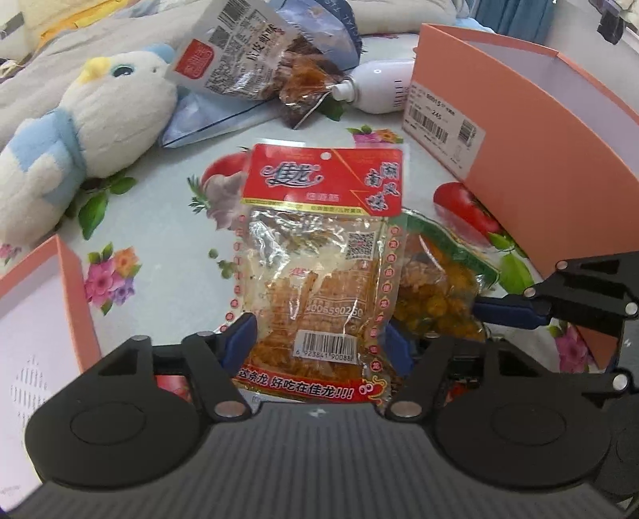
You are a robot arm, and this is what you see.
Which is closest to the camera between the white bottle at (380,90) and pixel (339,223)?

Pixel (339,223).

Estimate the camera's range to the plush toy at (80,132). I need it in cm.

16.7 cm.

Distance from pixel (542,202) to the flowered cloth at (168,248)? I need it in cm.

27.1 cm.

